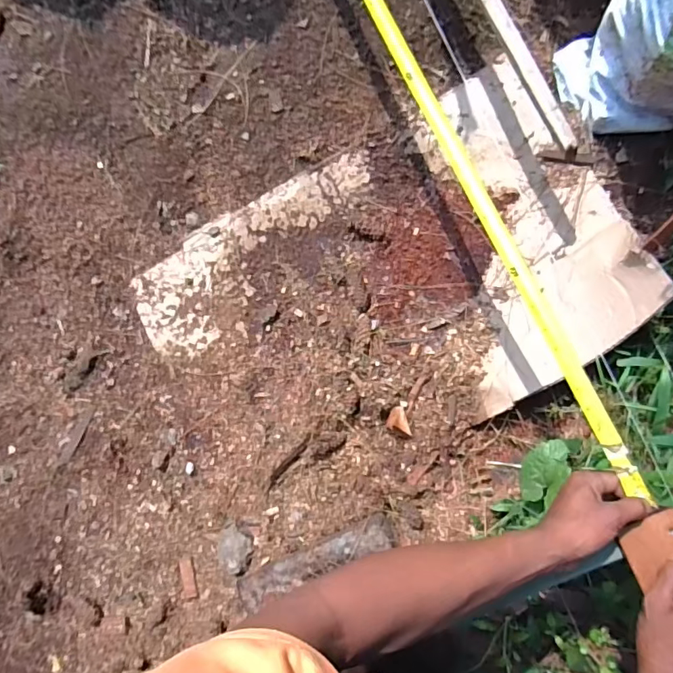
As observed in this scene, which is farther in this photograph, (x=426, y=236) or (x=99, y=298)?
(x=99, y=298)

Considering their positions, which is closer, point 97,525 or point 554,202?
point 554,202

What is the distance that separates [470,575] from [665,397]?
1.254ft

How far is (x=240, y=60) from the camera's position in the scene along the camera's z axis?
36.83 inches

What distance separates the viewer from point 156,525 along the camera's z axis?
0.799 meters

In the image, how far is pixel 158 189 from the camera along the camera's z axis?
93.3 cm

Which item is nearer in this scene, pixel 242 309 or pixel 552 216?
pixel 552 216

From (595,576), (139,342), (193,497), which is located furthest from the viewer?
(139,342)

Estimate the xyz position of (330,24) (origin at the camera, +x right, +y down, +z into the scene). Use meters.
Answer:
(0.002, -0.502, 0.911)

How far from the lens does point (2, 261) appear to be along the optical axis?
0.979 m

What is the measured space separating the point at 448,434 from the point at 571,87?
0.551 m

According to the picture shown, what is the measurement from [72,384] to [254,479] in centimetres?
38.2

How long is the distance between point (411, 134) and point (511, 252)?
353mm

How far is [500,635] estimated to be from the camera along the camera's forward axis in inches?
23.15

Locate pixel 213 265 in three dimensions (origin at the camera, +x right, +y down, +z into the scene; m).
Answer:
(-0.199, -0.108, 0.881)

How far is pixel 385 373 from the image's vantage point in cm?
73.0

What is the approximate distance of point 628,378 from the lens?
0.615 metres

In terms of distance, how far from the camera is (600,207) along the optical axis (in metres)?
0.694

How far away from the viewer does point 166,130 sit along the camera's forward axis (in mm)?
947

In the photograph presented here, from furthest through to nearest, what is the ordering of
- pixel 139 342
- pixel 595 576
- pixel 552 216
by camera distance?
pixel 139 342
pixel 552 216
pixel 595 576

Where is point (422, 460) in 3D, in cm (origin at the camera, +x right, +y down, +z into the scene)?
(13.2, 18.9, 69.0)

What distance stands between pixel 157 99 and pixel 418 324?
1.984 ft

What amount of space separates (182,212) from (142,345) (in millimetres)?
238
